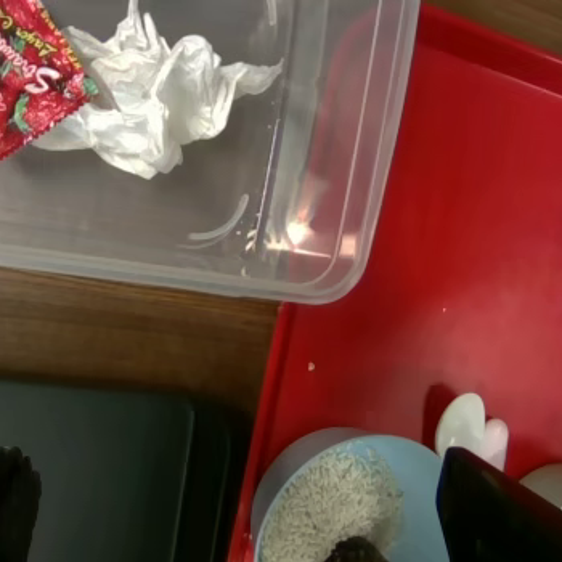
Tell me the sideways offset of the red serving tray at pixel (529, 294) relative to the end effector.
Right by 18.5 centimetres
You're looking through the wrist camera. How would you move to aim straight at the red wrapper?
Left by 9.5 centimetres and up by 6.1 centimetres
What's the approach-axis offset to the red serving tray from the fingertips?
22.5 centimetres
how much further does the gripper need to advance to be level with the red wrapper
16.3 centimetres
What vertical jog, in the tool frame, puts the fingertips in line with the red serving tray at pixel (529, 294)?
Down by 7.5 centimetres
